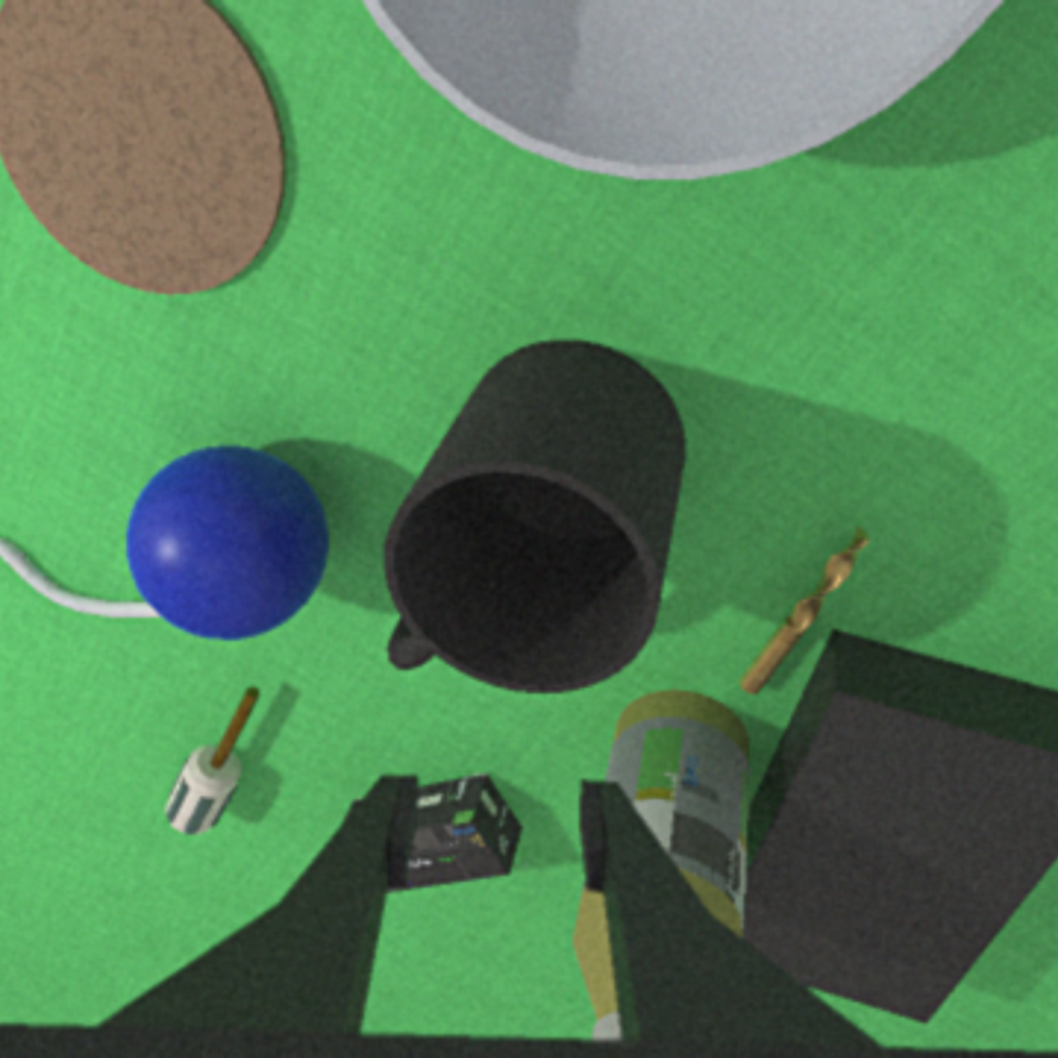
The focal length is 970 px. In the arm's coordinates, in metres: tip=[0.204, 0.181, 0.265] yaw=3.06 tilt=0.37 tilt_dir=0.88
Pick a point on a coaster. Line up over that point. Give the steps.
Coaster: at (139, 136)
Going straight down, the gripper lands at: (654, 307)
Error right in the image ≈ -0.160 m
Error up in the image ≈ 0.037 m
Image right, in the arm's axes = (cos(yaw), sin(yaw)) = (cos(3.06), sin(3.06)) = (-0.997, 0.082)
Image up, in the arm's axes = (-sin(yaw), cos(yaw)) = (-0.082, -0.997)
Move = error right * image right + error up * image up = -0.160 * (-0.997, 0.082) + 0.037 * (-0.082, -0.997) = (0.156, -0.050) m
Goal = tip + move = (0.204, 0.181) + (0.156, -0.050) = (0.360, 0.131) m
Length of the move = sqrt(0.156^2 + (-0.050)^2) = 0.164 m
Lined up to begin with (within 0.02 m)? 0.164 >= 0.02, so no
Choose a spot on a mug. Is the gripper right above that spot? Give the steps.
Mug: at (533, 542)
Going straight down, the gripper lands at: (654, 307)
Error right in the image ≈ -0.030 m
Error up in the image ≈ -0.083 m
Image right, in the arm's axes = (cos(yaw), sin(yaw)) = (cos(3.06), sin(3.06)) = (-0.997, 0.082)
Image up, in the arm's axes = (-sin(yaw), cos(yaw)) = (-0.082, -0.997)
Move = error right * image right + error up * image up = -0.030 * (-0.997, 0.082) + (-0.083) * (-0.082, -0.997) = (0.037, 0.080) m
Goal = tip + move = (0.204, 0.181) + (0.037, 0.080) = (0.241, 0.261) m
Length of the move = sqrt(0.037^2 + 0.080^2) = 0.088 m
Lined up (within 0.02 m)? 0.088 >= 0.02, so no
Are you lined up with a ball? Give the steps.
Ball: at (227, 542)
Going straight down, the gripper lands at: (654, 307)
Error right in the image ≈ -0.119 m
Error up in the image ≈ -0.069 m
Image right, in the arm's axes = (cos(yaw), sin(yaw)) = (cos(3.06), sin(3.06)) = (-0.997, 0.082)
Image up, in the arm's axes = (-sin(yaw), cos(yaw)) = (-0.082, -0.997)
Move = error right * image right + error up * image up = -0.119 * (-0.997, 0.082) + (-0.069) * (-0.082, -0.997) = (0.124, 0.059) m
Goal = tip + move = (0.204, 0.181) + (0.124, 0.059) = (0.328, 0.240) m
Length of the move = sqrt(0.124^2 + 0.059^2) = 0.137 m
Lined up (within 0.02 m)? 0.137 >= 0.02, so no
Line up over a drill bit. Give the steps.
Drill bit: at (800, 615)
Going straight down, the gripper lands at: (654, 307)
Error right in the image ≈ 0.061 m
Error up in the image ≈ -0.099 m
Image right, in the arm's axes = (cos(yaw), sin(yaw)) = (cos(3.06), sin(3.06)) = (-0.997, 0.082)
Image up, in the arm's axes = (-sin(yaw), cos(yaw)) = (-0.082, -0.997)
Move = error right * image right + error up * image up = 0.061 * (-0.997, 0.082) + (-0.099) * (-0.082, -0.997) = (-0.053, 0.104) m
Goal = tip + move = (0.204, 0.181) + (-0.053, 0.104) = (0.151, 0.285) m
Length of the move = sqrt((-0.053)^2 + 0.104^2) = 0.117 m
Lined up to begin with (within 0.02 m)? 0.117 >= 0.02, so no
